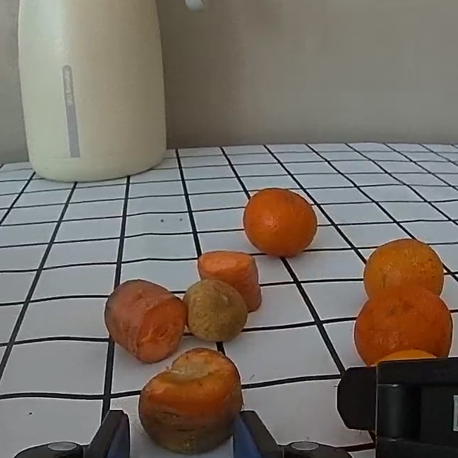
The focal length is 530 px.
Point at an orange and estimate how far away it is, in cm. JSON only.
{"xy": [279, 221], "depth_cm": 28.4}
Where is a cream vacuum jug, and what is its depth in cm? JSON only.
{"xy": [90, 56], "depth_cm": 40.2}
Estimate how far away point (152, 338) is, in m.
0.208
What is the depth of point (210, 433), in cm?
16.3
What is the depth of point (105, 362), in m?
0.220
